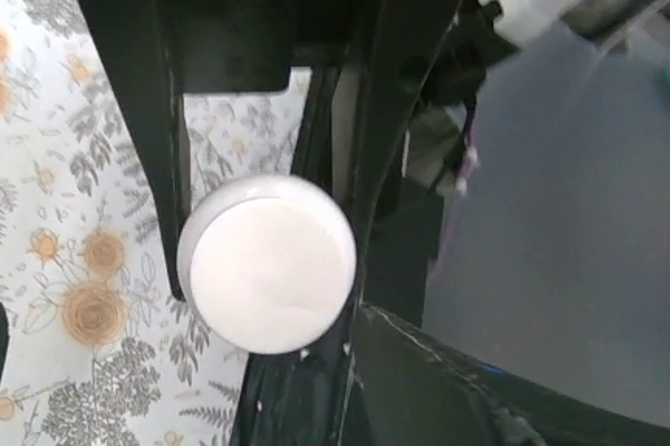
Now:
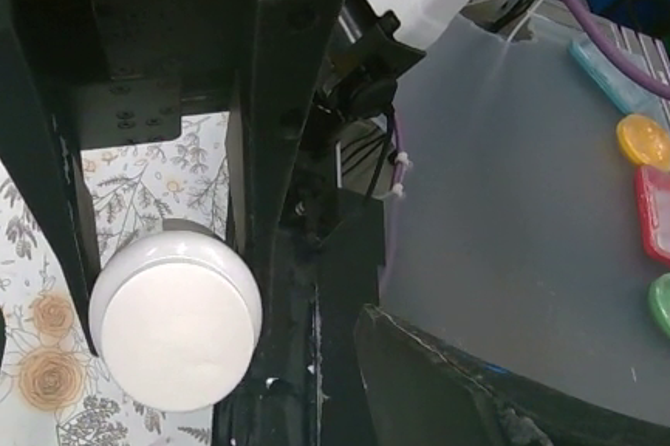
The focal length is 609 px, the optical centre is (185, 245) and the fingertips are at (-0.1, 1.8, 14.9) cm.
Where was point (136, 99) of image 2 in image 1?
[248, 42]
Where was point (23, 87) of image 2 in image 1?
[142, 6]
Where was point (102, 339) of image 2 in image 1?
[192, 269]
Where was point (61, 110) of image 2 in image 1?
[171, 43]
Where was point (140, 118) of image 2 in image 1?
[247, 63]
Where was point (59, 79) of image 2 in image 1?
[176, 9]
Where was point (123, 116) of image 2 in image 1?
[231, 59]
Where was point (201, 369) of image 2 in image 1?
[290, 311]
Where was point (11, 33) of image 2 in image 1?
out of view
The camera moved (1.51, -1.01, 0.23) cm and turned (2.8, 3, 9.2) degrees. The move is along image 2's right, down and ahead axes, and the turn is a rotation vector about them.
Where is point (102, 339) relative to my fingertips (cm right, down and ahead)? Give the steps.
Same point in image 1: (192, 269)
Lens distortion: small
Corrected for the turn = (192, 269) rotated by (-2.8, -3, -9.2) degrees = (166, 300)
Parallax in x = 166 - 102 = 64 px
Pixels from centre = 166 - 185 = -19 px
Depth = (focal length * move right - pixels from centre * move ahead) / parallax = (609 * 1.51 - (-19) * 0.23) / 64 = (919.59 - (-4.37)) / 64 = 923.96 / 64 = 14.4 cm
Right of the camera = (x - centre x) * depth / focal length = (102 - 185) * 14.4 / 609 = -2.0 cm
Down from the camera = (y - centre y) * depth / focal length = (339 - 245) * 14.4 / 609 = 2.2 cm
From the fingertips = (right, down, depth) - fingertips = (-2.0, 2.2, 14.4) - (-0.1, 1.8, 14.9) = (-1.9, 0.4, -0.5) cm
Between the fingers? yes
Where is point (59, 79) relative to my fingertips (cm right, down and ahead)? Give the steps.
Same point in image 1: (176, 9)
Lens distortion: small
Corrected for the turn = (176, 9) rotated by (-2.8, -3, -9.2) degrees = (110, 49)
Parallax in x = 110 - 59 = 51 px
Pixels from centre = 110 - 185 = -75 px
Depth = (focal length * move right - pixels from centre * move ahead) / parallax = (609 * 1.51 - (-75) * 0.23) / 51 = (919.59 - (-17.25)) / 51 = 936.84 / 51 = 18.4 cm
Right of the camera = (x - centre x) * depth / focal length = (59 - 185) * 18.4 / 609 = -3.8 cm
Down from the camera = (y - centre y) * depth / focal length = (79 - 245) * 18.4 / 609 = -5.0 cm
From the fingertips = (right, down, depth) - fingertips = (-3.8, -5.0, 18.4) - (-0.1, 1.8, 14.9) = (-3.7, -6.8, 3.5) cm
Between the fingers? no
